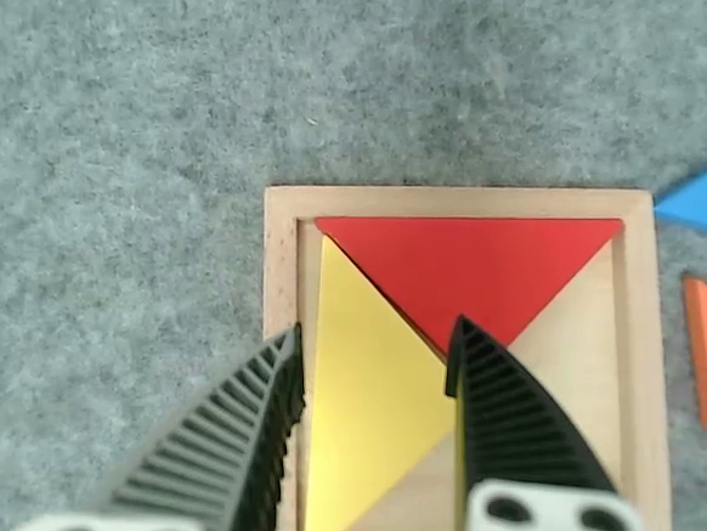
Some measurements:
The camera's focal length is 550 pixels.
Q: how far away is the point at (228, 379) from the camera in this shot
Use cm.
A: 10.5 cm from the camera.
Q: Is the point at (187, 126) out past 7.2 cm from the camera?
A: yes
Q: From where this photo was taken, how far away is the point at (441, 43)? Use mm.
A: It's about 186 mm away.
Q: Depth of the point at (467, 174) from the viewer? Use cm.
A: Maybe 18.1 cm.
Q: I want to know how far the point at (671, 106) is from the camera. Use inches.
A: Roughly 7.4 in.
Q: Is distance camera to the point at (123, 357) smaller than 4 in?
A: no
